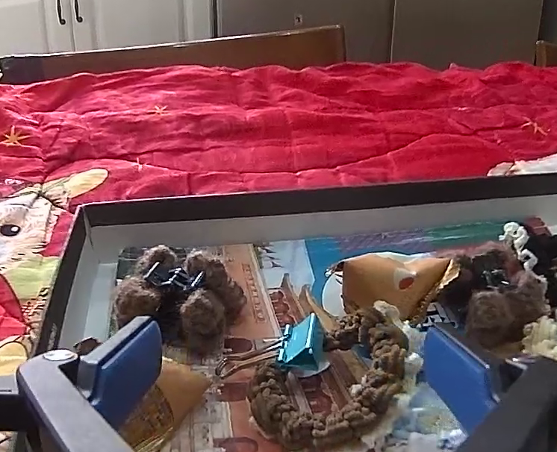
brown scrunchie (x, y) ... <335, 391>
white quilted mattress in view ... no
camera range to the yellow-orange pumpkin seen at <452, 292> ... can't see any yellow-orange pumpkin
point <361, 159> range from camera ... 422mm
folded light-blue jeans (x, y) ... no folded light-blue jeans in view
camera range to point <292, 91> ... 527mm
